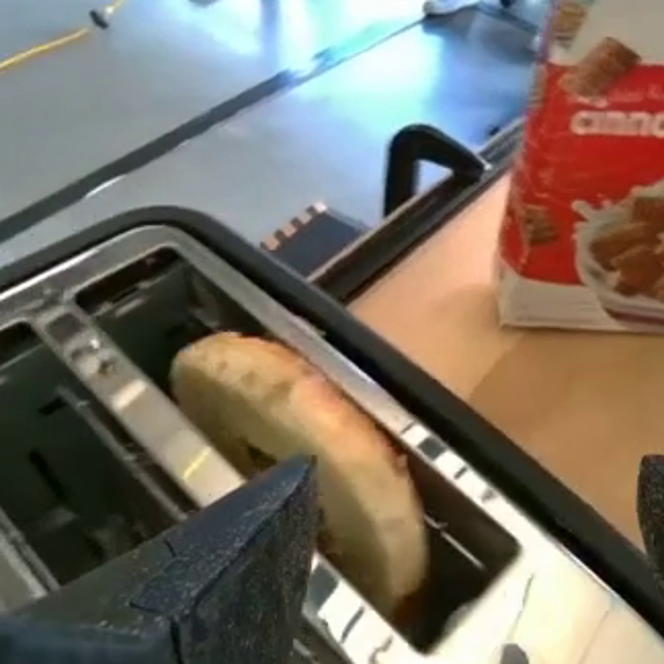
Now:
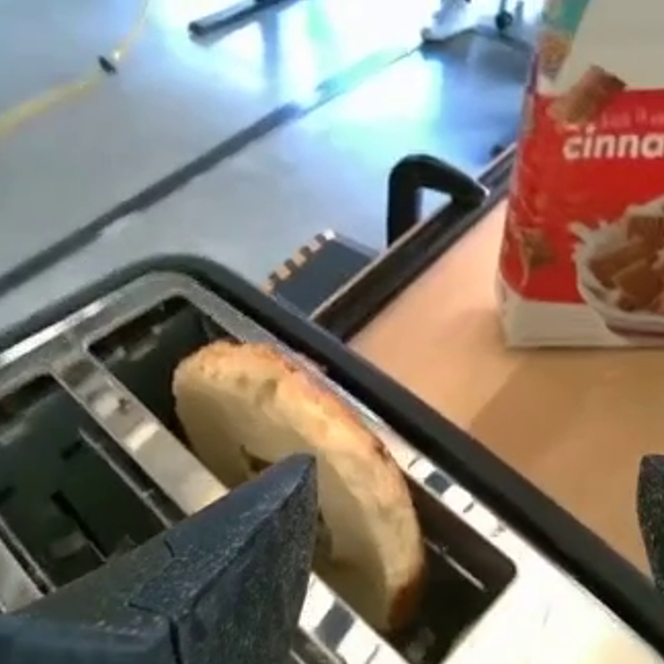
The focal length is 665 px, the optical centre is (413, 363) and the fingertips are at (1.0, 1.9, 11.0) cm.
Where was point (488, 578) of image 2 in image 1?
[488, 557]
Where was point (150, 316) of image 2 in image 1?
[137, 269]
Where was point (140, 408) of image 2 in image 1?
[126, 367]
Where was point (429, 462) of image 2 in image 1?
[424, 428]
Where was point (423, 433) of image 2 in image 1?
[422, 402]
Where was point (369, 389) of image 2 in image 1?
[368, 357]
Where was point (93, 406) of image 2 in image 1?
[75, 363]
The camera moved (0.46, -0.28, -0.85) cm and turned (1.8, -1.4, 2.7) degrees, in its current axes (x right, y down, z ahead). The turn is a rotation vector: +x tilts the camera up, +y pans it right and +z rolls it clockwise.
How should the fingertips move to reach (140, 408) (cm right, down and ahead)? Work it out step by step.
Same point in image 1: (126, 367)
Lens distortion: small
Without the rotation = (126, 367) rotated by (-1.8, 1.4, -2.7) degrees = (146, 401)
Parallax in y = 401 - 408 = -7 px, too small to triangulate
Estimated depth ≈ 19.0 cm
Right of the camera = (x - centre x) × depth / focal length = (140 - 413) × 19.0 / 665 = -7.8 cm
Down from the camera = (y - centre y) × depth / focal length = (408 - 363) × 19.0 / 665 = 1.3 cm
Offset = (right, down, depth) - fingertips = (-7.8, 1.3, 19.0) - (1.0, 1.9, 11.0) = (-8.8, -0.6, 8.0) cm
Would closing now pinch that exact spot? no
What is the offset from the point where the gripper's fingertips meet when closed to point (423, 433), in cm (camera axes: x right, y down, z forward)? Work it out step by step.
Same point in image 1: (422, 402)
Lens distortion: small
Without the rotation = (422, 402) rotated by (-1.8, 1.4, -2.7) degrees = (441, 422)
Parallax in x = 441 - 423 = 18 px
Pixels from centre = 441 - 413 = 28 px
Depth = (focal length × move right - pixels from centre × move ahead) / parallax = (665 × 0.46 - 28 × (-0.85)) / 18 = (305.9 - (-23.8)) / 18 = 329.7 / 18 = 18.3 cm
Right of the camera = (x - centre x) × depth / focal length = (423 - 413) × 18.3 / 665 = 0.3 cm
Down from the camera = (y - centre y) × depth / focal length = (433 - 363) × 18.3 / 665 = 1.9 cm
Offset = (right, down, depth) - fingertips = (0.3, 1.9, 18.3) - (1.0, 1.9, 11.0) = (-0.7, 0.0, 7.3) cm
Would closing now pinch that exact spot? no
